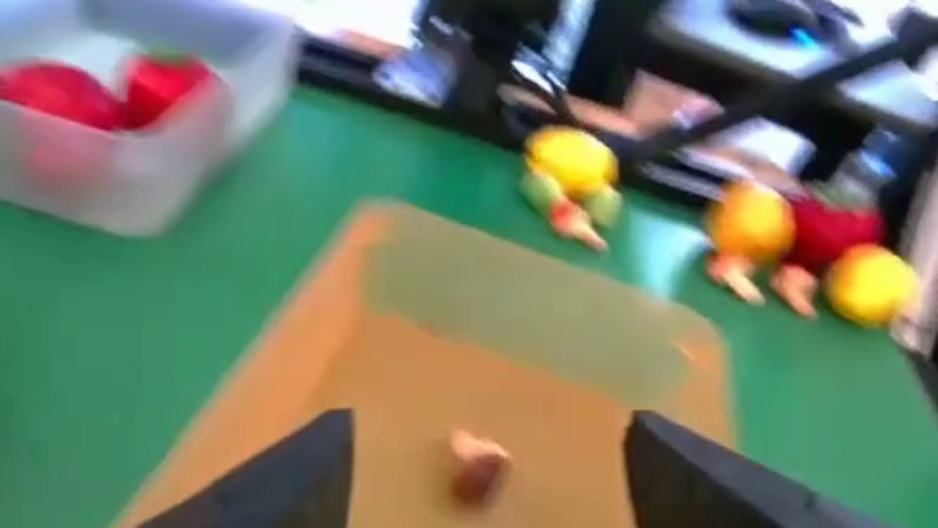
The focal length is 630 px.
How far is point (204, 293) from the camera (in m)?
0.339
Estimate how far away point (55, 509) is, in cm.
23.9
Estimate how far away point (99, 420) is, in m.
0.271
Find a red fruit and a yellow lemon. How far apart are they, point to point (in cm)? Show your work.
Red fruit: at (836, 229), depth: about 47.3 cm
Yellow lemon: at (869, 279), depth: about 45.4 cm
Offset in the image plane: about 4.2 cm
Depth offset = 47.3 - 45.4 = 1.9 cm
Total distance = sqrt(offset in the image plane^2 + depth offset^2) = sqrt(4.2^2 + 1.9^2) = 4.6 cm
